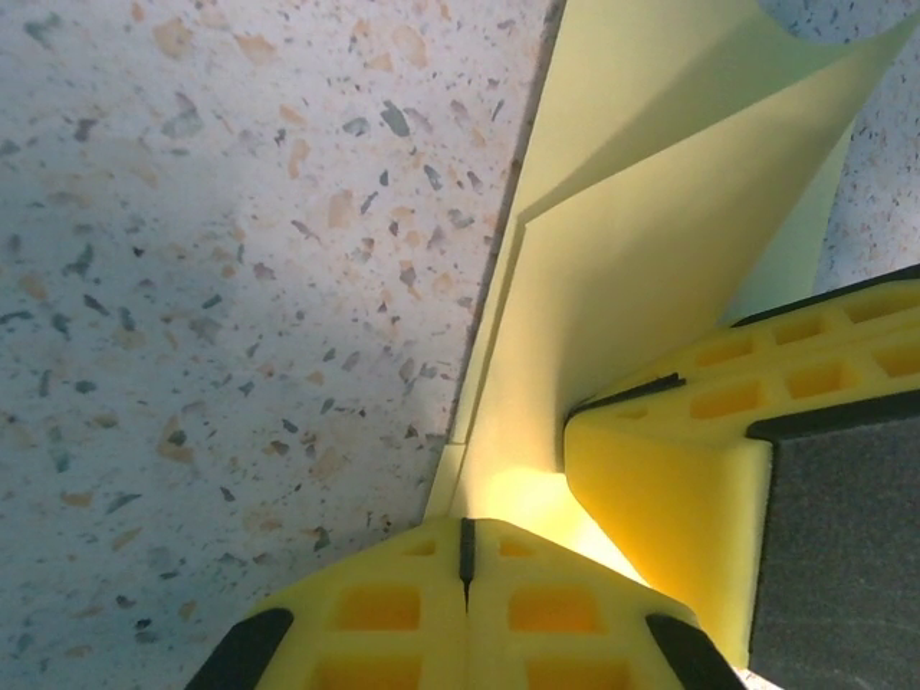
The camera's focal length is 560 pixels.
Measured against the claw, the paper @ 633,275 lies right.
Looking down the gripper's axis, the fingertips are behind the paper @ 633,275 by 3.2 centimeters.
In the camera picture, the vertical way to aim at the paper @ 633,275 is up.
